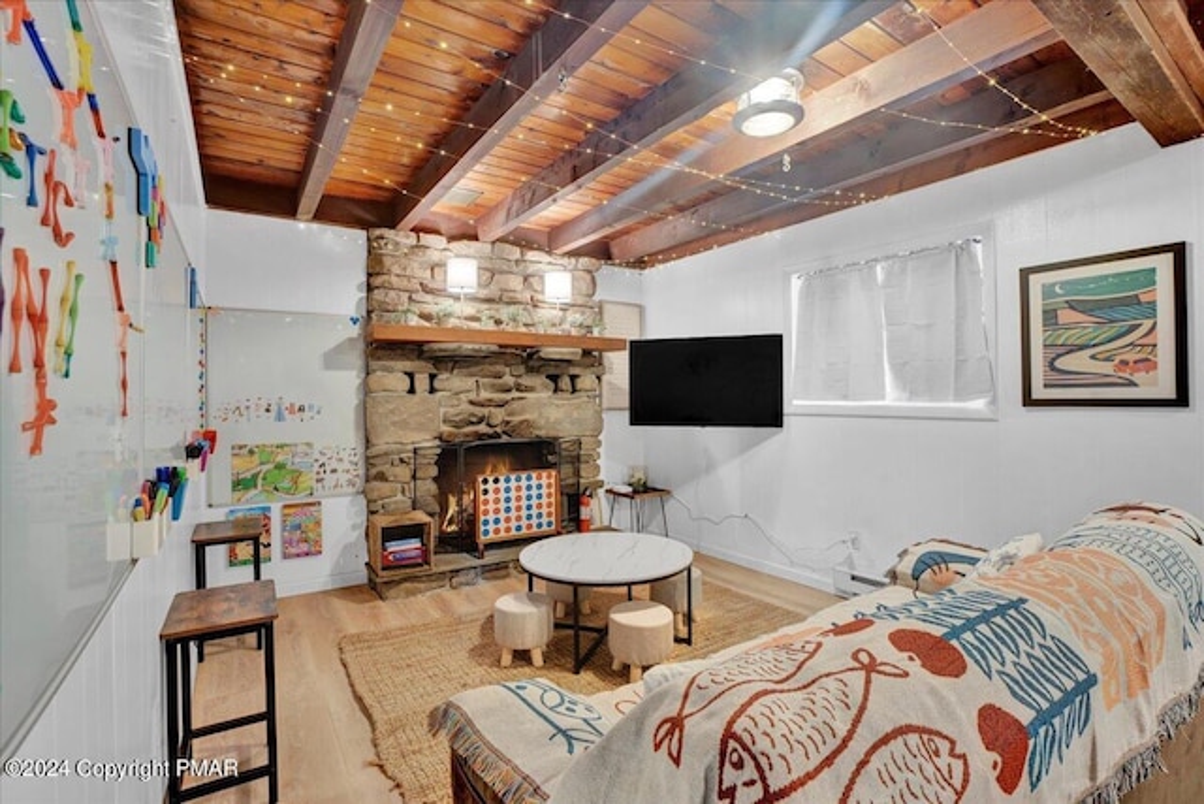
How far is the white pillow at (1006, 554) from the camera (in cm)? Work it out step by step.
Endpoints: (968, 575), (1042, 537)
Actual span ≈ 29.7 cm
Span in the image = sqrt((1042 - 968)^2 + (575 - 537)^2) = 83 px
Focal length ≈ 590 px
Depth = focal length * actual span / span in the image = 590 * 29.7 / 83 = 211.1 cm
